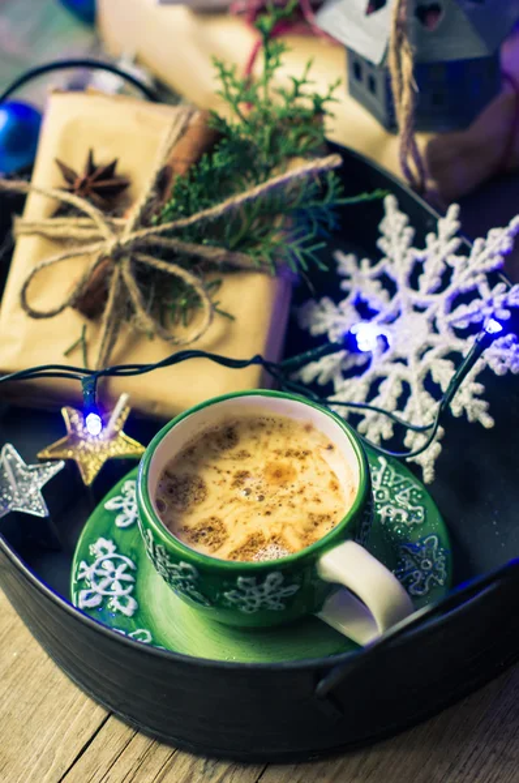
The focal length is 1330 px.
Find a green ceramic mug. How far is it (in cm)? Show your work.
Position in the image: (286, 573)
Edges: (153, 440), (385, 628)
Size in pixels = sqrt((385 - 153)**2 + (628 - 440)**2) = 299 px
Real size ~ 10.2 cm
Depth = focal length * real size / size in pixels = 1330 * 10.2 / 299 = 45.4 cm
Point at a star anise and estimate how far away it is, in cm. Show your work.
Position in the image: (94, 182)
Edges: (56, 163), (123, 191)
Size in pixels = sqrt((123 - 56)**2 + (191 - 163)**2) = 73 px
Real size ~ 3.3 cm
Depth = focal length * real size / size in pixels = 1330 * 3.3 / 73 = 60.1 cm
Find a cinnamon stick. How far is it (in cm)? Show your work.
Position in the image: (168, 174)
Edges: (82, 315), (207, 111)
Size in pixels = sqrt((207 - 82)**2 + (315 - 111)**2) = 239 px
Real size ~ 10.8 cm
Depth = focal length * real size / size in pixels = 1330 * 10.8 / 239 = 60.1 cm
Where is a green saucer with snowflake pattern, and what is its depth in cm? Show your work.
Position in the image: (192, 633)
Edges: (72, 599), (450, 550)
Size in pixels = sqrt((450 - 72)**2 + (599 - 550)**2) = 381 px
Real size ~ 14.3 cm
Depth = focal length * real size / size in pixels = 1330 * 14.3 / 381 = 49.9 cm
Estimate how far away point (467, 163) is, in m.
0.660
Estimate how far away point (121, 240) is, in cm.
56.8
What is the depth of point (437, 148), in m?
0.638
